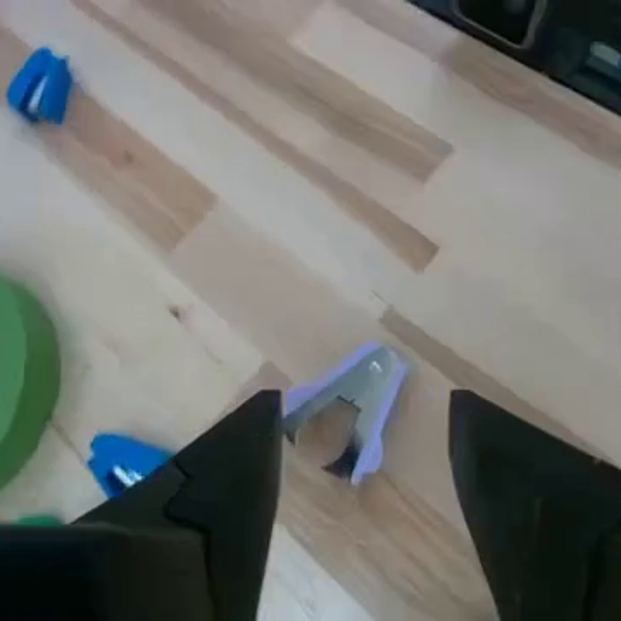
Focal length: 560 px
the lilac staple remover at pixel [349, 409] forward offset from fingertips along the gripper's axis (mm): 110
